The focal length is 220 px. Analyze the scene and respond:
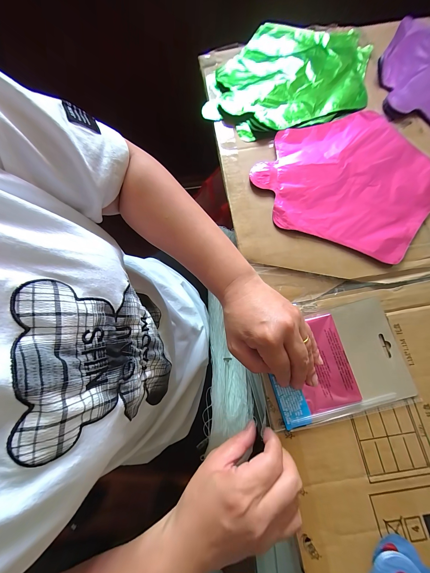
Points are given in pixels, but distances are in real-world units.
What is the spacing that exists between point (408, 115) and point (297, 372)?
445 millimetres

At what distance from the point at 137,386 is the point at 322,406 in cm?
19.8

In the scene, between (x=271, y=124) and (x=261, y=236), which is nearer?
(x=261, y=236)

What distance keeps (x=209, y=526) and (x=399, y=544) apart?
19.3 cm

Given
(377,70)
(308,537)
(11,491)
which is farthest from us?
(377,70)

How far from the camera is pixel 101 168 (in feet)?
0.704

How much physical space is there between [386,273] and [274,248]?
0.145m

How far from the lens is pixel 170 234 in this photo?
0.820ft

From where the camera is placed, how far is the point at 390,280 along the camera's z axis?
0.282 metres

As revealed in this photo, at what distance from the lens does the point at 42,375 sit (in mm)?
131

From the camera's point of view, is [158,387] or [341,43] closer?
[158,387]

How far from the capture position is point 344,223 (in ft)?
0.983

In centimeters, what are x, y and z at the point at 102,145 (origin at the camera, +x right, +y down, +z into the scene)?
(-11.0, -13.8, 21.7)

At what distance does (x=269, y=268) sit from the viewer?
293 millimetres

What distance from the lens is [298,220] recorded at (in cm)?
30.3

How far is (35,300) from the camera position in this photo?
141mm

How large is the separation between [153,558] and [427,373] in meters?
0.325

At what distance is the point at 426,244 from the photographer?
0.961 feet

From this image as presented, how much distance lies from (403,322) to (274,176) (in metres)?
0.253

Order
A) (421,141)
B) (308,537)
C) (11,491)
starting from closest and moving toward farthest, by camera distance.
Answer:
(11,491) < (308,537) < (421,141)

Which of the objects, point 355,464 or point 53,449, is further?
point 355,464

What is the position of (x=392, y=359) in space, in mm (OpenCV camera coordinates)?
(205, 85, 256)

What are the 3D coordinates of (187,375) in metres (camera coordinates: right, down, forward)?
(-0.045, 0.145, 0.363)
